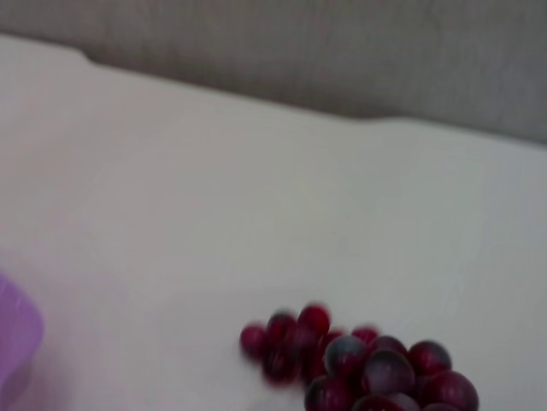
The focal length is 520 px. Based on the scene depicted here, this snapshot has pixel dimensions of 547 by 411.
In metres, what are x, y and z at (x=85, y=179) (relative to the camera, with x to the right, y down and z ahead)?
(-0.166, -0.023, 0.448)

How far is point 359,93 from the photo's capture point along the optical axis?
512 mm

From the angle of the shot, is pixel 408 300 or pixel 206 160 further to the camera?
pixel 206 160

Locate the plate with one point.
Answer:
(13, 329)

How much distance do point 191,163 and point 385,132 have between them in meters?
0.20

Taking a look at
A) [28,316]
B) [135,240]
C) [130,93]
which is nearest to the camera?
[28,316]

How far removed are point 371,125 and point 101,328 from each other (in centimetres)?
32.0

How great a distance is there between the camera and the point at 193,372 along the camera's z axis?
33.6cm

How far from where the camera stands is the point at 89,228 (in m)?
0.41

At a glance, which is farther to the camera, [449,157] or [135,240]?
[449,157]

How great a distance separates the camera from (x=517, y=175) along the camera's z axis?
1.600 ft

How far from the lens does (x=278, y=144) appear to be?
496 mm

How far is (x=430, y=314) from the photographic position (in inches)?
15.00

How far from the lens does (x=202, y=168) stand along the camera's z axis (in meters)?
0.47

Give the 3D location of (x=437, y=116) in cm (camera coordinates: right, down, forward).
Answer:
(14.9, -8.6, 49.2)

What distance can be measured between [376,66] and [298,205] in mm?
156

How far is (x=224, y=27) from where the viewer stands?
0.53 m

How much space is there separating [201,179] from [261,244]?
8.9cm
